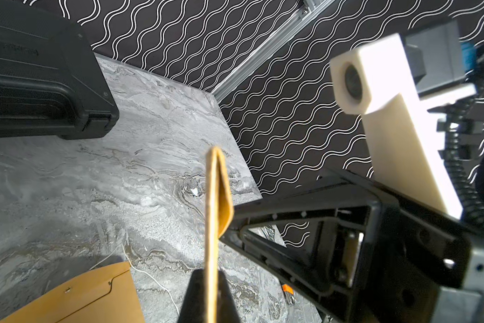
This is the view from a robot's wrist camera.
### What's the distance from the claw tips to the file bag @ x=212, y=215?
0.032 m

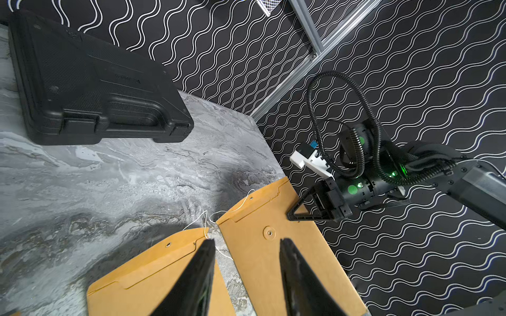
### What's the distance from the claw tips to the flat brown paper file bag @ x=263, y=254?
0.266 m

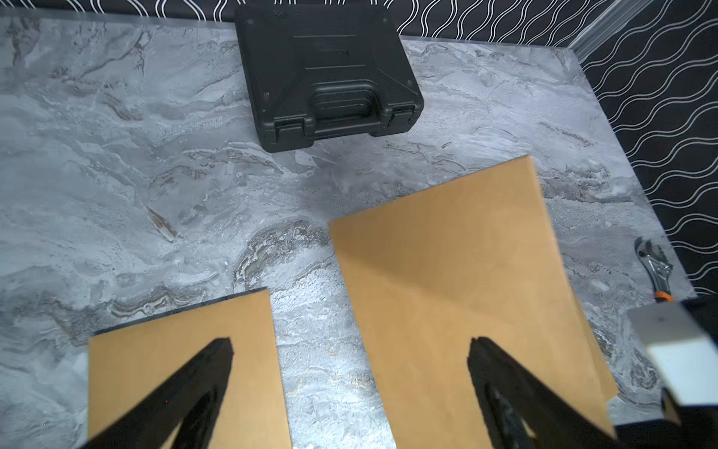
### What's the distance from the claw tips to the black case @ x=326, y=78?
0.314 m

